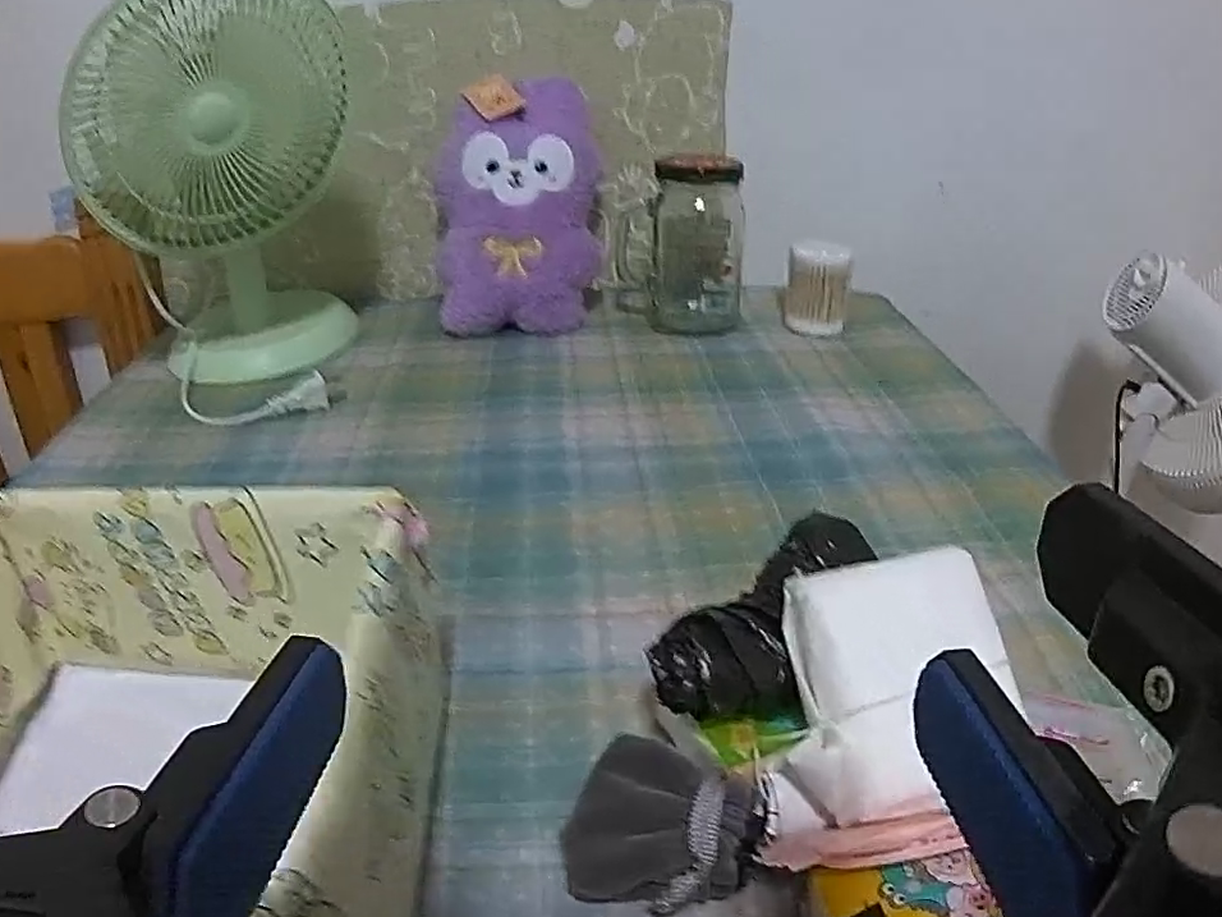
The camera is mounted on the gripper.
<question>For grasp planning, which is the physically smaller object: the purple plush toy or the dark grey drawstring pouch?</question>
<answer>The dark grey drawstring pouch.</answer>
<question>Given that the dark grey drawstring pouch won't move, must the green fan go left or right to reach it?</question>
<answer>Right.</answer>
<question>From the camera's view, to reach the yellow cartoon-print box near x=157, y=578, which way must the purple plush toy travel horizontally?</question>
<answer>Left.</answer>
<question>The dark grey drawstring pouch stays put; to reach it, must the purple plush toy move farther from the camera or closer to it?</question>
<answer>Closer.</answer>
